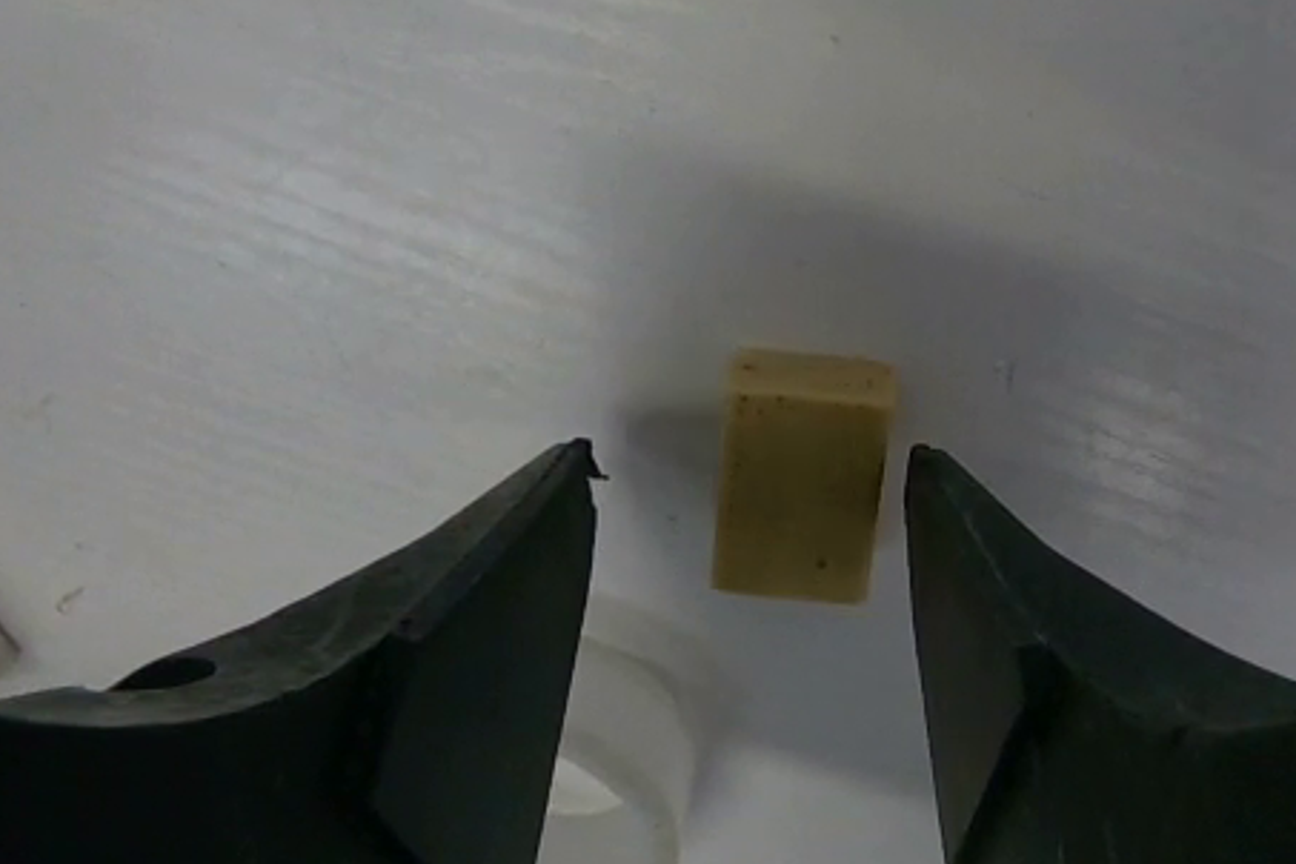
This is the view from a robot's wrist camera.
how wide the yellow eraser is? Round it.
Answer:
2 centimetres.
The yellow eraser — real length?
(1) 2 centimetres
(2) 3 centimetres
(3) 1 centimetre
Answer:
(2)
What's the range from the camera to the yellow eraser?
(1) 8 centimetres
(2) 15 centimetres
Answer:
(2)
